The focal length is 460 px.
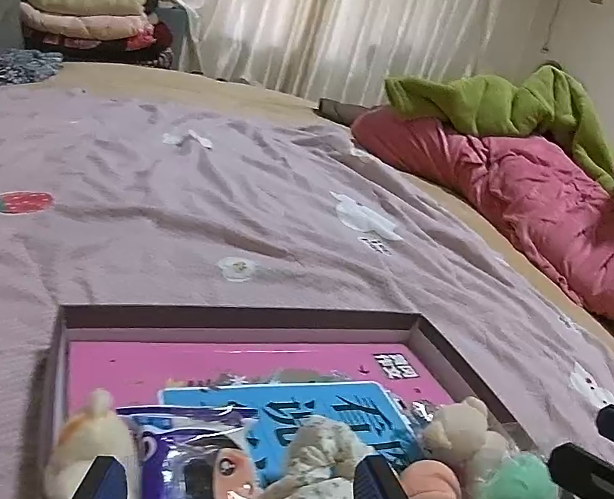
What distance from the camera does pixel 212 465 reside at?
192 mm

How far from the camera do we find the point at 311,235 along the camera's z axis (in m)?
0.526

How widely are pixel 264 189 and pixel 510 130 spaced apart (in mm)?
719

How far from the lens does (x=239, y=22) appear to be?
2.470 m

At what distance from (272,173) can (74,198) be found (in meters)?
0.308

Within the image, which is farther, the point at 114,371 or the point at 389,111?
the point at 389,111

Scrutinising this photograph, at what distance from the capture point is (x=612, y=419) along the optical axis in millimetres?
205

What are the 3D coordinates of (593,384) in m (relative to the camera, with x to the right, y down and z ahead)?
(0.346, 0.137, 0.456)

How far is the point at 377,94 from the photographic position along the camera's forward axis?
2919 mm

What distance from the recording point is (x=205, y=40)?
247.5cm

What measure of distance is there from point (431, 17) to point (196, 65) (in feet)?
5.103

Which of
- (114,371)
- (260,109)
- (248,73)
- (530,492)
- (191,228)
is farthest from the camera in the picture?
(248,73)

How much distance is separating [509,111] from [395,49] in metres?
2.012

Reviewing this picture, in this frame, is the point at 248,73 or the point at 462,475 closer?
the point at 462,475

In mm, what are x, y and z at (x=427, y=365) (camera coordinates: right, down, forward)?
(105, 95, 378)

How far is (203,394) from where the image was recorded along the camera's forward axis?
274 mm

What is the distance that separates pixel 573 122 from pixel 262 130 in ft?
2.572

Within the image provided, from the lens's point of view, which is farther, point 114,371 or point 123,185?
point 123,185

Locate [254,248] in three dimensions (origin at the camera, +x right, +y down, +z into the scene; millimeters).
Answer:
(-52, -1, 455)

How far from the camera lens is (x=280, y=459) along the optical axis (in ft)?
0.789

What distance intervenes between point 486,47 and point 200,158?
3.063 meters

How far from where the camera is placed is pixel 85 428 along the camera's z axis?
155 millimetres

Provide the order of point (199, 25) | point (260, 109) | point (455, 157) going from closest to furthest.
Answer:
point (455, 157)
point (260, 109)
point (199, 25)
